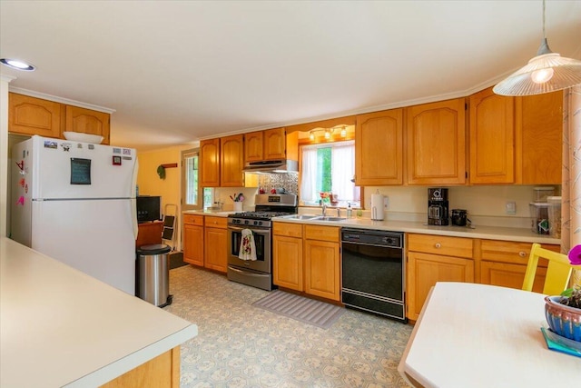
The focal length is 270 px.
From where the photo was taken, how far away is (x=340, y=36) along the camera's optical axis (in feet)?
5.37

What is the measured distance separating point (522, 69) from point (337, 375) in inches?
77.3

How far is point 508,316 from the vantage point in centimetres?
104

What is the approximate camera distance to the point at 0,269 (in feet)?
4.08

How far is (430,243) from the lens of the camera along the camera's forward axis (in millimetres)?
2402

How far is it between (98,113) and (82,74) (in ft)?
3.18

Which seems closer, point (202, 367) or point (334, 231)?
point (202, 367)

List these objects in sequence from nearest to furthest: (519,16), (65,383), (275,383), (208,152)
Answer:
(65,383) → (519,16) → (275,383) → (208,152)

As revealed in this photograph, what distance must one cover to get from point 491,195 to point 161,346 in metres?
3.03

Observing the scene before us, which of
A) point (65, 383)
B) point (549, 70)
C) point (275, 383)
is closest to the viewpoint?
point (65, 383)

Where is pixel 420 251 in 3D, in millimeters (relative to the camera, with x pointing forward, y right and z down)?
(2447, 1180, 518)

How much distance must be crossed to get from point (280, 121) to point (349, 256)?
1.96m

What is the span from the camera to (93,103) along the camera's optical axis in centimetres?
286

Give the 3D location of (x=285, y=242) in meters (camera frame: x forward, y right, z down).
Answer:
(3.30, -0.06, 0.59)

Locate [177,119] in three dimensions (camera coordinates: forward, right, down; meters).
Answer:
(3.52, -1.47, -0.97)

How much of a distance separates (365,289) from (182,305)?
1.96m

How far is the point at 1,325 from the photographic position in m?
0.72

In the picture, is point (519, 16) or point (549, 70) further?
point (519, 16)

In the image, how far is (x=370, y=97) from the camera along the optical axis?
8.82ft

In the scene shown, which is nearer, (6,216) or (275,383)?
(275,383)

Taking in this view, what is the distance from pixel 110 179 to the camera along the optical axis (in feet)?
8.40

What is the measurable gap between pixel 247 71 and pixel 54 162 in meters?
1.77

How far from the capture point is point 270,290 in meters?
3.38
